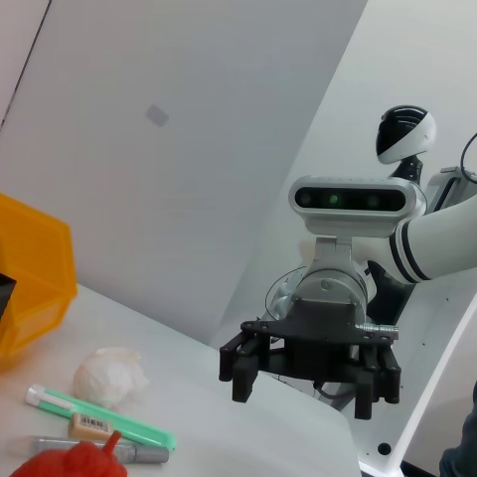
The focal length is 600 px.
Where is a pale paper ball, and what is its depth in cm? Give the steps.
Location: (109, 375)
Edge pixels: (76, 397), (139, 356)
Size in the image = √((139 − 76)² + (397 − 356)²) = 75 px
Actual size ≈ 6.8 cm
Distance = focal length × actual size ÷ size in the image = 600 × 6.8 ÷ 75 = 54.4 cm
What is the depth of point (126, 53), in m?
0.832
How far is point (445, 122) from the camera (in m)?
2.514
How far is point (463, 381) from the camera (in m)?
2.883
